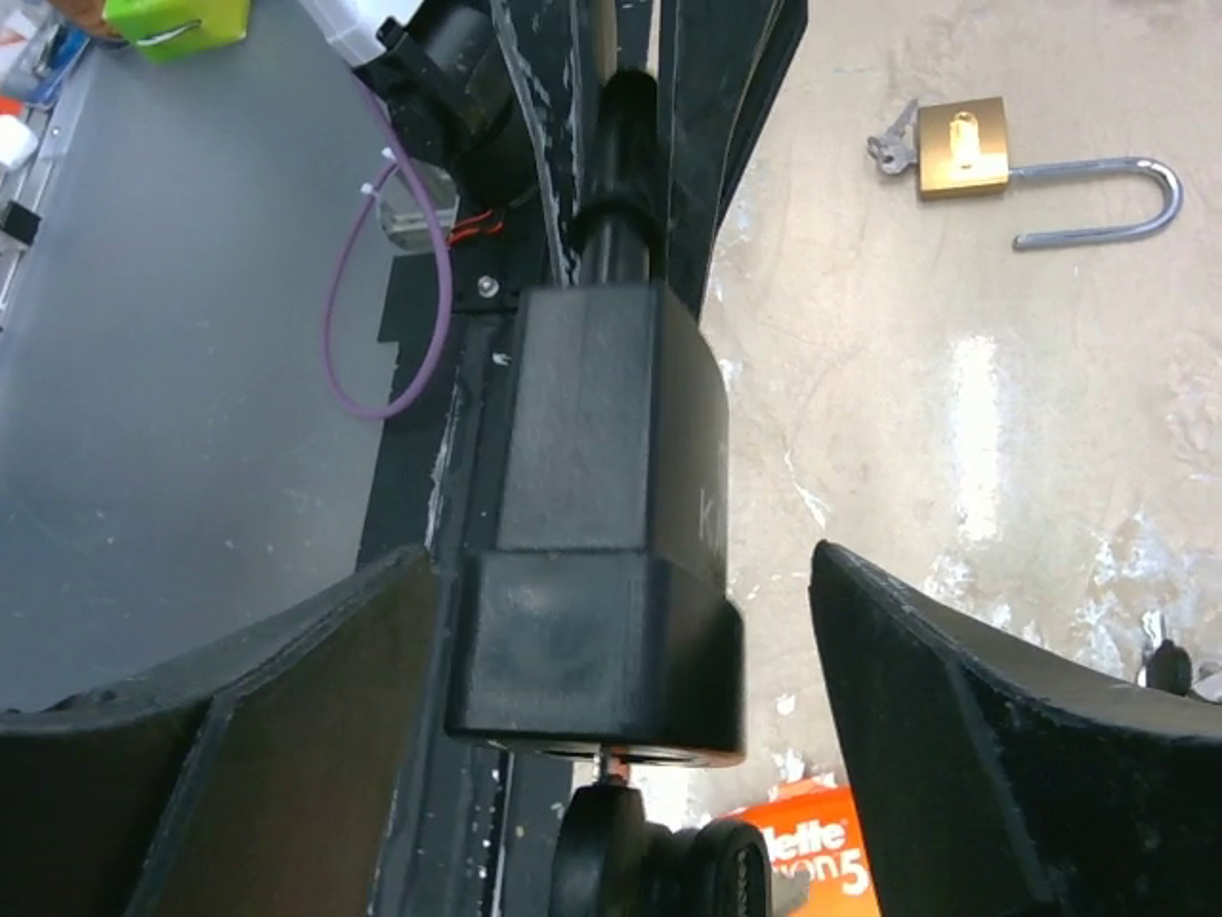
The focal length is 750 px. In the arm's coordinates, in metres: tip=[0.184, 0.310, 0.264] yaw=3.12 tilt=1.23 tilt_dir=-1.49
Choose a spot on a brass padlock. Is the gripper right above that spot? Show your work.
Brass padlock: at (961, 138)
Going straight down, the gripper lands at: (761, 665)
Offset right in the image ≈ 0.129 m
Offset up in the image ≈ 0.278 m
Image right, in the arm's axes = (cos(yaw), sin(yaw)) = (cos(3.12), sin(3.12)) = (-1.000, 0.022)
Image up, in the arm's axes = (-sin(yaw), cos(yaw)) = (-0.022, -1.000)
Move = offset right × image right + offset up × image up = 0.129 × (-1.000, 0.022) + 0.278 × (-0.022, -1.000) = (-0.135, -0.275) m
Goal = tip + move = (0.184, 0.310) + (-0.135, -0.275) = (0.049, 0.035) m
Distance to move = √((-0.135)² + (-0.275)²) = 0.306 m
Lined up (within 0.02 m)? 0.306 ≥ 0.02, so no
